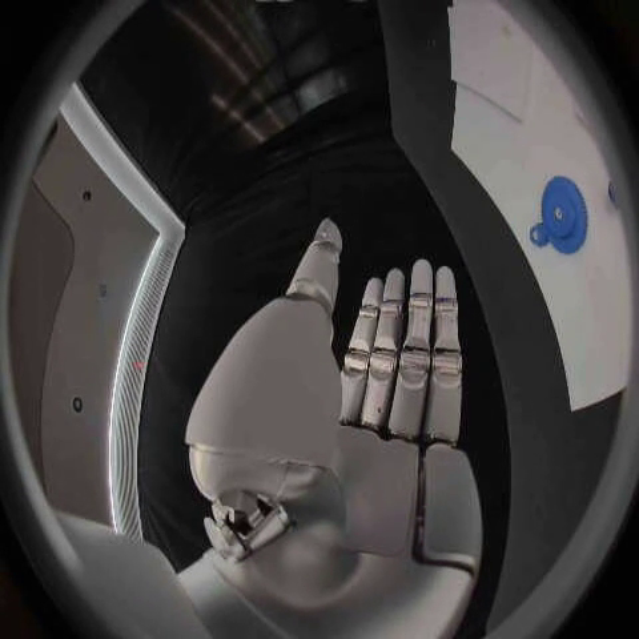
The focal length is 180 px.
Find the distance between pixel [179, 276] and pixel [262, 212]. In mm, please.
around 834mm
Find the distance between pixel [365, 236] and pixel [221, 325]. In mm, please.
around 794mm
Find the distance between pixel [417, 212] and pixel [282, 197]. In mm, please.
around 785mm
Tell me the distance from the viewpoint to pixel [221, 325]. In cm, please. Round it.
around 87cm
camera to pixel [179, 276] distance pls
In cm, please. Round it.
around 118cm
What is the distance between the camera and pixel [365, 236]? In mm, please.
around 767mm
